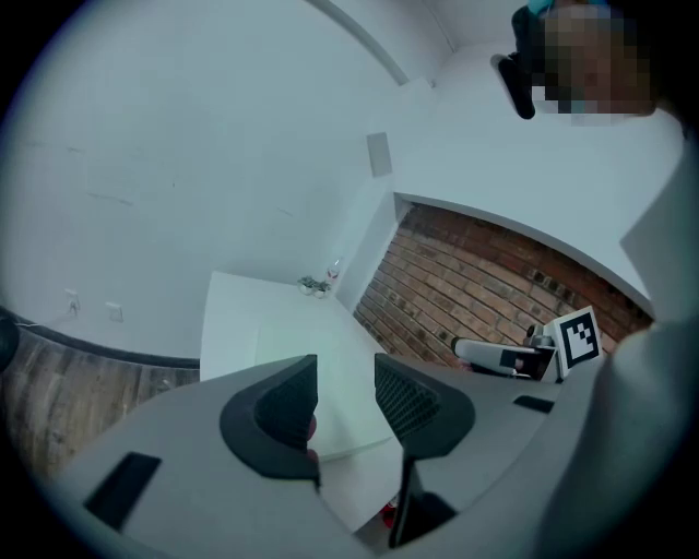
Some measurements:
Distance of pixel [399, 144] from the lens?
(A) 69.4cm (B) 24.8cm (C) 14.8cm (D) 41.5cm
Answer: A
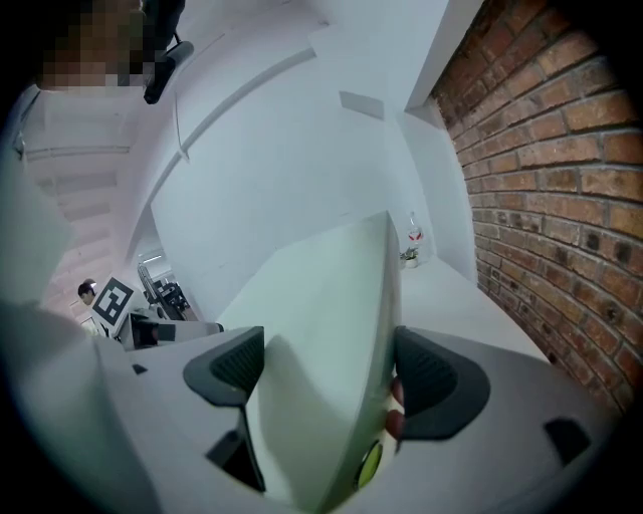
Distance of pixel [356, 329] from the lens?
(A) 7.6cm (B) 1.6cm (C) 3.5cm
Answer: A
